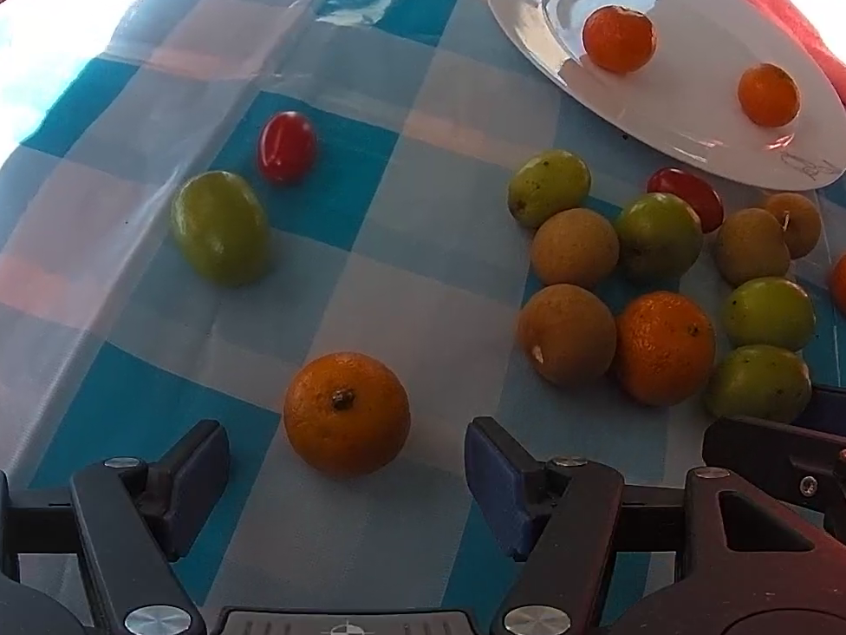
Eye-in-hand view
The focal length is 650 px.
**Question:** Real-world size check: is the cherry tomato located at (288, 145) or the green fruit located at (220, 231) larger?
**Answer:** The green fruit

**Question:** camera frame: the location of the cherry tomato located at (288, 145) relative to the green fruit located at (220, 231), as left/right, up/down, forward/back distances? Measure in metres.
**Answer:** Right by 0.016 metres; up by 0.030 metres; forward by 0.028 metres

